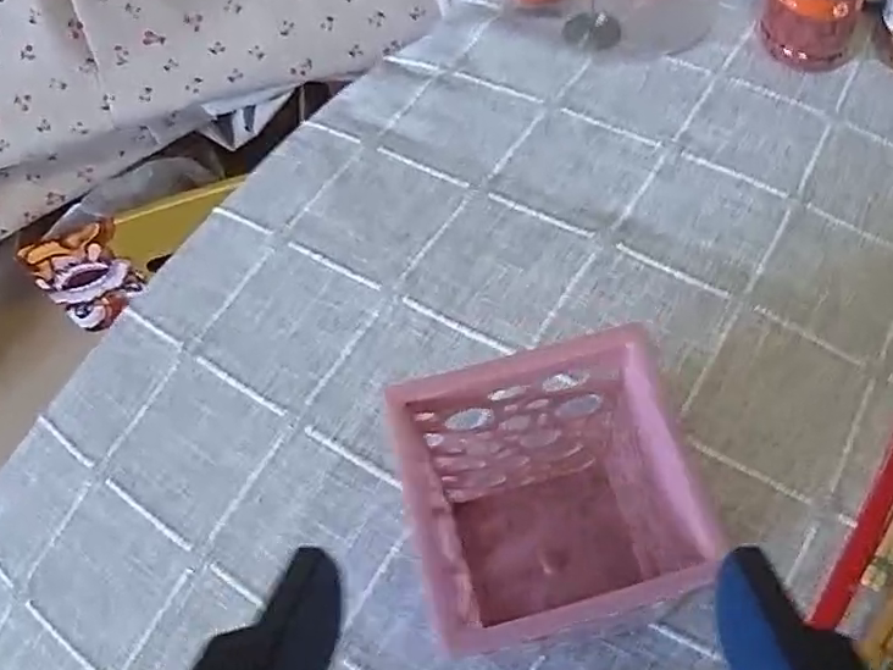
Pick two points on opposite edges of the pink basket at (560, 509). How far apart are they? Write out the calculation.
Physical size ≈ 7.6 cm
Opposite edges: (520, 352), (591, 626)
Apparent size = sqrt((591 - 520)^2 + (626 - 352)^2) = 283 px
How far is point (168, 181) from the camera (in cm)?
55.2
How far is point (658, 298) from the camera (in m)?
0.328
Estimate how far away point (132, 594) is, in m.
0.275
